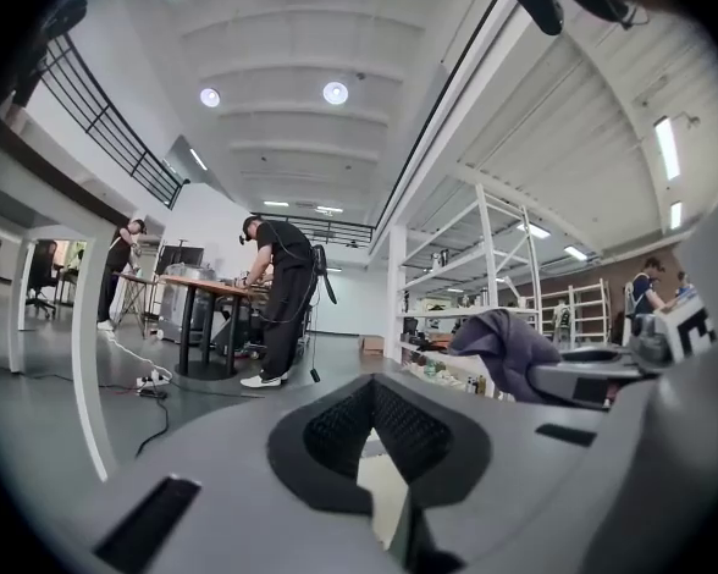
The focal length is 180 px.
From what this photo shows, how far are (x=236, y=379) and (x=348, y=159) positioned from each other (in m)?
6.69

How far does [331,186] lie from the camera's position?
6.86m

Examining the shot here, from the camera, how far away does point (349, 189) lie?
7014mm

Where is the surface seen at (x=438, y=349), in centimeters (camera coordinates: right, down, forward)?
(86.0, 68.8, 183.5)

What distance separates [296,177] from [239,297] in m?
6.76

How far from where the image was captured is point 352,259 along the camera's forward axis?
542.7 centimetres

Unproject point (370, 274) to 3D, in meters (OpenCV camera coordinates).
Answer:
(0.414, -0.460, 6.563)

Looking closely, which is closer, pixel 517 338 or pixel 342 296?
pixel 517 338

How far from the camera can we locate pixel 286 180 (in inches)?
257.95

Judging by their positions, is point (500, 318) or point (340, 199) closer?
point (500, 318)

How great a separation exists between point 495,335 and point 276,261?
1.49 meters

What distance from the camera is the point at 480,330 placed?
0.16 m

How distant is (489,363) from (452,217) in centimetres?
365.3

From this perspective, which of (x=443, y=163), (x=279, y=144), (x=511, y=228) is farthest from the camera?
(x=279, y=144)

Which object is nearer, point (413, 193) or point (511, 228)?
point (511, 228)

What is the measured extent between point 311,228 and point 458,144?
5.04 m

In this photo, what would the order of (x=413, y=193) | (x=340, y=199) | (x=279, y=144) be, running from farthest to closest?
1. (x=340, y=199)
2. (x=279, y=144)
3. (x=413, y=193)

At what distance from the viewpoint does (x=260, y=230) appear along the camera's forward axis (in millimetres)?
1347

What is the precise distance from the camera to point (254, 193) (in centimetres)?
728.5

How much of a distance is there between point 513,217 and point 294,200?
27.942 feet

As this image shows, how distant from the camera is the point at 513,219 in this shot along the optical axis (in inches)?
52.83

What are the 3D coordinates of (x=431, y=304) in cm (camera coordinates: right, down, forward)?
(84.3, 21.0, 204.0)

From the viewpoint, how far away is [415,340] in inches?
90.13
